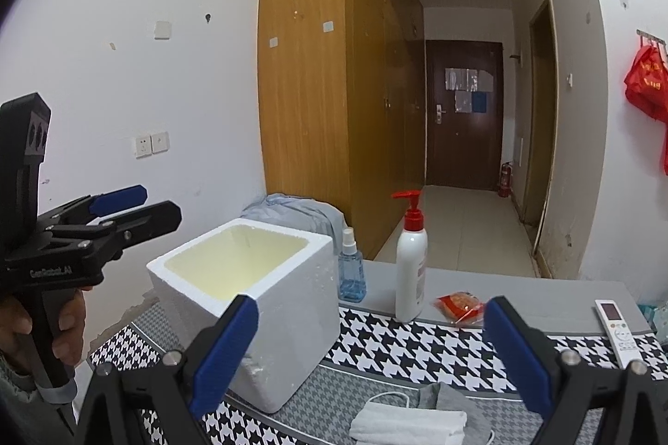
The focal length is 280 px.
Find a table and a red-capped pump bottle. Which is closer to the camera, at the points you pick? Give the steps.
Table: pixel (555, 301), depth ≈ 42.0 cm
Red-capped pump bottle: pixel (410, 268), depth ≈ 38.1 cm
Compare the depths: 38.1 < 42.0
Closer to the camera: red-capped pump bottle
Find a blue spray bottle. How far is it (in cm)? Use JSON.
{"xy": [352, 273], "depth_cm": 45.9}
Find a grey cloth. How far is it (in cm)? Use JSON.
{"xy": [444, 405], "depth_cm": 23.9}
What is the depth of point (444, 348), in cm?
35.8
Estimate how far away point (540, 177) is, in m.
2.38
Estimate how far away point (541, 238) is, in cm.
189.1
